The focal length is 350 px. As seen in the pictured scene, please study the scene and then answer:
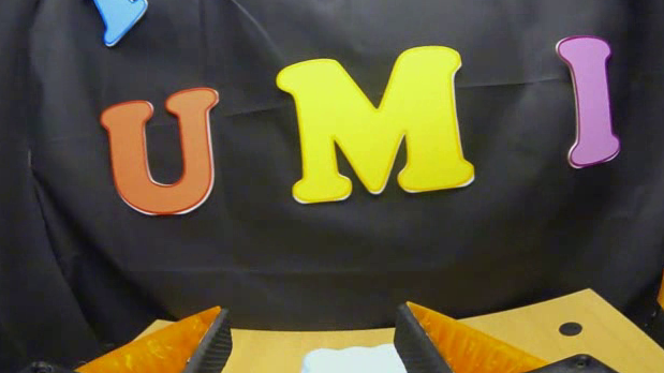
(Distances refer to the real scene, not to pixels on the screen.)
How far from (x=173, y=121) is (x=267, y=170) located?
23.8 centimetres

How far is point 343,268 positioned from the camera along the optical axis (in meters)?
0.627

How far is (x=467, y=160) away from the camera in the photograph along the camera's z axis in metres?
0.563

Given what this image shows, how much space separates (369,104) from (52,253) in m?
0.860

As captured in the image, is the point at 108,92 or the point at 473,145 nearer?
the point at 473,145

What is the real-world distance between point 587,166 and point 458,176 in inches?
11.28

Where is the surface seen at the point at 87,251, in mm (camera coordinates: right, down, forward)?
(-612, 200, 684)

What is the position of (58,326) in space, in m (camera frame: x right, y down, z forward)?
(-0.701, 0.438, 0.599)

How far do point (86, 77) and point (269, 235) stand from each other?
63.4 cm

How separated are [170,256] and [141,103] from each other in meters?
0.387

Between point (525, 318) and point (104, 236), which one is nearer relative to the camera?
point (525, 318)

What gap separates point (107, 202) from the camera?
665 mm

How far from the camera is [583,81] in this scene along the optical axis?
50.6 cm

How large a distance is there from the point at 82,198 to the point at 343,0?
2.500 ft

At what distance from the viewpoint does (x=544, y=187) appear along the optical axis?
554 millimetres

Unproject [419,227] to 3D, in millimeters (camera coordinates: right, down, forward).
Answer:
(158, 86, 595)

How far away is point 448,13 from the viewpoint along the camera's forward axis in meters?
0.528

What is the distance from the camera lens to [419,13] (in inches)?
21.06

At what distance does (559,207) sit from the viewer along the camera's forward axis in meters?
0.558

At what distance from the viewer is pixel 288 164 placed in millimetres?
607
